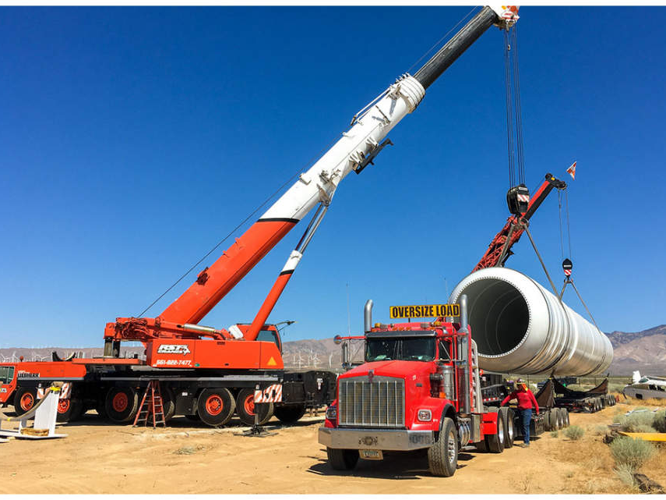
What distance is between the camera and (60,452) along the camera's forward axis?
36.4ft

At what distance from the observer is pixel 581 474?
867 centimetres

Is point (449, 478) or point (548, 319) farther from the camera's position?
point (548, 319)

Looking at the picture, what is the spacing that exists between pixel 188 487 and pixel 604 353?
16.2 metres

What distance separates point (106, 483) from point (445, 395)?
5.11m

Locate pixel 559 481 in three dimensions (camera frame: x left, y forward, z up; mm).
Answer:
(-3181, 8136, -3246)

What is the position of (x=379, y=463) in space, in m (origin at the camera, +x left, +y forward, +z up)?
(-0.78, 9.67, -3.55)

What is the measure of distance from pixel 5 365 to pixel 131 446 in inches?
385

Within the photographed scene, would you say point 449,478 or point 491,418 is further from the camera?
point 491,418

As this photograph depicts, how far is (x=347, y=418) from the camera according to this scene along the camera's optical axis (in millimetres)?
8576

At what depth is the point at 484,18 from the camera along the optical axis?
1693cm

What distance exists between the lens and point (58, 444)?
12034mm

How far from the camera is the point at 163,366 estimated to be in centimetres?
1446

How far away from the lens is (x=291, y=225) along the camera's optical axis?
53.6 ft

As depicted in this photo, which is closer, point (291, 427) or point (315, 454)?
point (315, 454)

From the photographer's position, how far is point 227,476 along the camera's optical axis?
8.68 metres

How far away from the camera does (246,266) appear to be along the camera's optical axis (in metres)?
15.7

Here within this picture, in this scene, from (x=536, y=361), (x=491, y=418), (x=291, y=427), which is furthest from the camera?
(x=291, y=427)

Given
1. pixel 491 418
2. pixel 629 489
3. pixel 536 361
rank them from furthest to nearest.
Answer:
pixel 536 361 > pixel 491 418 > pixel 629 489

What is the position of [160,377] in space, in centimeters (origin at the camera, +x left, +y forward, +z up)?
(454, 1536, -336)

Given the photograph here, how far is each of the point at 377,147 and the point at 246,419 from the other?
8.43m

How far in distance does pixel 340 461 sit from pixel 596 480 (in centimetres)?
360

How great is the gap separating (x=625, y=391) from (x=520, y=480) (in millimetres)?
15638
